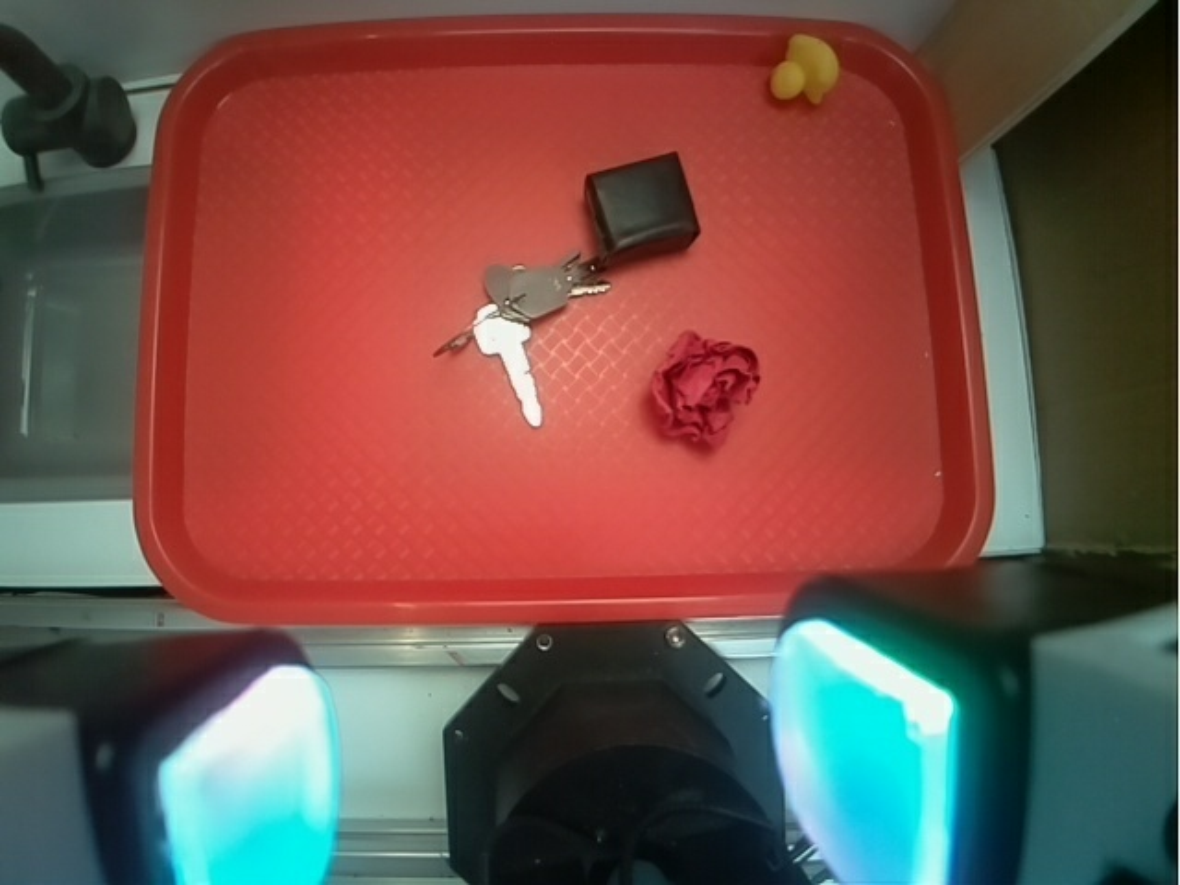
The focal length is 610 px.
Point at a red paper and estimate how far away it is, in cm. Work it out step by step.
Position in the image: (701, 388)
Edges: (685, 441), (719, 339)
Size in pixels = sqrt((719 - 685)^2 + (441 - 339)^2) = 108 px
True size ≈ 5.0 cm
Distance from the camera = focal length * true size / size in pixels = 610 * 5.0 / 108 = 28.2 cm
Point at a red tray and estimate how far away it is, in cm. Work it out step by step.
Position in the image: (297, 463)
Edges: (141, 327), (976, 313)
Size in pixels = sqrt((976 - 141)^2 + (327 - 313)^2) = 835 px
True size ≈ 41.3 cm
Distance from the camera = focal length * true size / size in pixels = 610 * 41.3 / 835 = 30.2 cm
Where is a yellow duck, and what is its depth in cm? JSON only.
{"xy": [806, 69], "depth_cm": 30.4}
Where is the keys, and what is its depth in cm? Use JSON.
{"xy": [517, 330], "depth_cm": 30.0}
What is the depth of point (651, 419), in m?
0.301
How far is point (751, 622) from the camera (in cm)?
29.2
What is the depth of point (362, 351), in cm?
30.0
